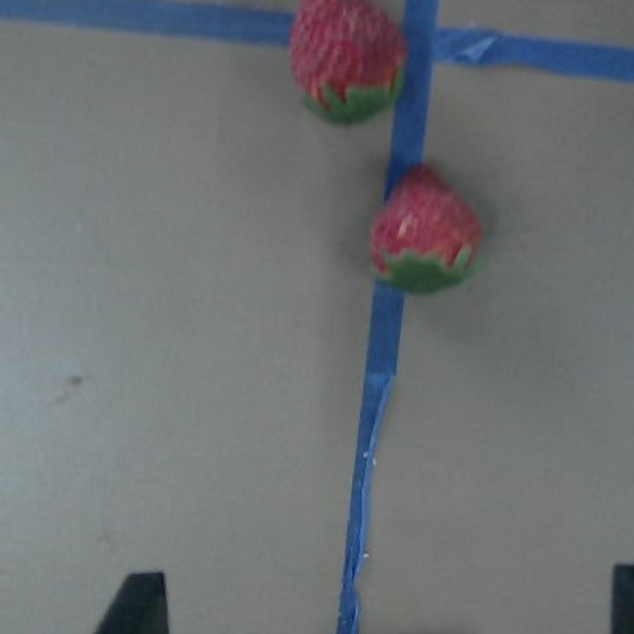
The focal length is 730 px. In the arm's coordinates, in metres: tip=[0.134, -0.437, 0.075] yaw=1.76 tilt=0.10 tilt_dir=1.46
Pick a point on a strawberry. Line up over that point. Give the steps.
Strawberry: at (346, 46)
Spot straight below the gripper: (347, 472)
Error right in the picture ≈ -0.002 m
Error up in the picture ≈ 0.124 m
Picture right, in the arm's axes = (cos(yaw), sin(yaw)) = (cos(1.76), sin(1.76)) = (-0.188, 0.982)
Picture up, in the arm's axes = (-sin(yaw), cos(yaw)) = (-0.982, -0.188)
Move = error right * picture right + error up * picture up = -0.002 * (-0.188, 0.982) + 0.124 * (-0.982, -0.188) = (-0.121, -0.025) m
Target = tip + move = (0.134, -0.437) + (-0.121, -0.025) = (0.013, -0.462) m
Length of the move = sqrt((-0.121)^2 + (-0.025)^2) = 0.124 m
Lined up already (within 0.02 m)? 0.124 >= 0.02, so no
